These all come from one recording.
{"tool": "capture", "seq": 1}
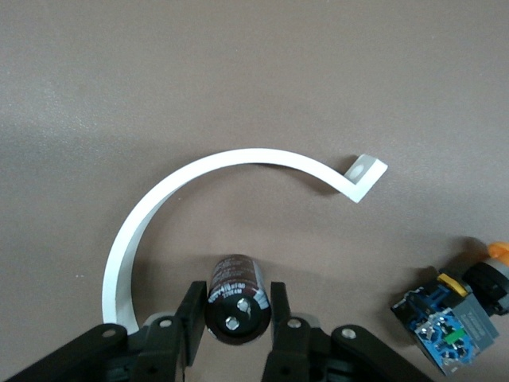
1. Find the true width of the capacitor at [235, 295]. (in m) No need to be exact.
0.03 m
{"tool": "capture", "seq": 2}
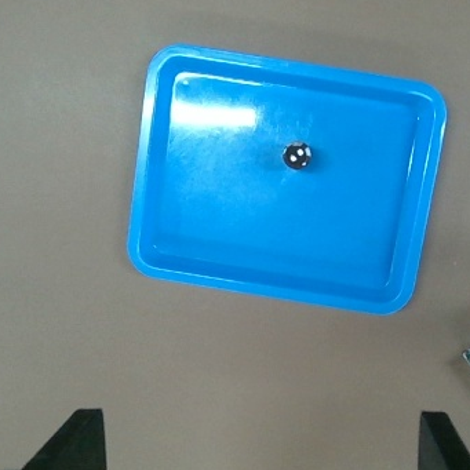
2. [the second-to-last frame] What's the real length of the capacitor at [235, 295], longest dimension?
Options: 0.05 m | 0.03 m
0.05 m
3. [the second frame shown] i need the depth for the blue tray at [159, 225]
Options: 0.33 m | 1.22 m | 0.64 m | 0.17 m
0.64 m
